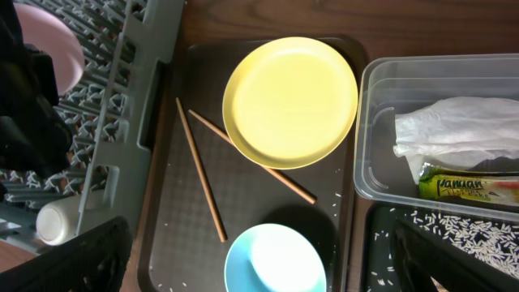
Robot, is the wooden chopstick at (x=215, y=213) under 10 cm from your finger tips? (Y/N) N.
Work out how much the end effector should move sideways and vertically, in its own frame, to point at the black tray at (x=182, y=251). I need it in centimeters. The sideways and vertical offset from the gripper's axis to the black tray at (x=182, y=251) is 11.2 cm to the left and 23.4 cm down.
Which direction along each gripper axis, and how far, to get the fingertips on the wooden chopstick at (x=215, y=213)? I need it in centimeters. Shift 6.2 cm to the left, 17.6 cm down and 23.1 cm forward.
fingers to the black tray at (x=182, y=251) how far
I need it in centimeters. approx 33.8 cm
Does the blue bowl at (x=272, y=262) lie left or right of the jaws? Right, judging by the image.
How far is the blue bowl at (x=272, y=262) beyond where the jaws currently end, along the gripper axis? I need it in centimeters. 17.4 cm in the pointing direction.
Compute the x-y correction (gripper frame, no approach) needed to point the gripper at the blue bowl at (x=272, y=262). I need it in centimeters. In gripper coordinates, pointing the fingers straight at the blue bowl at (x=272, y=262) calls for a shift of 1.9 cm to the right and 20.8 cm down.
